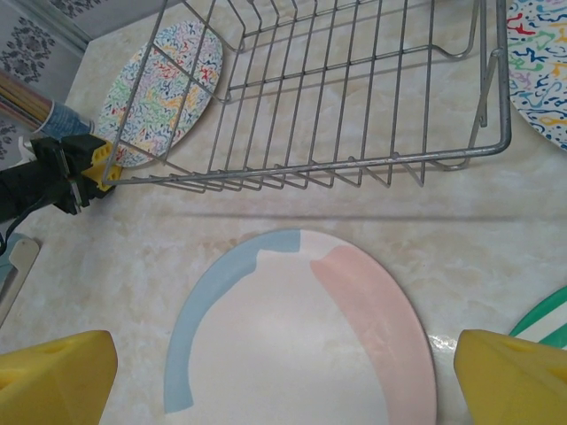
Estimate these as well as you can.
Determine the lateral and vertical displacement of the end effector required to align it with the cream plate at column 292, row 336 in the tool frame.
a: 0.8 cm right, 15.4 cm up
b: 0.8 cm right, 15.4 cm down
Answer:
b
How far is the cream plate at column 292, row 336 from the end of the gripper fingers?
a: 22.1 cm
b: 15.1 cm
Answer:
a
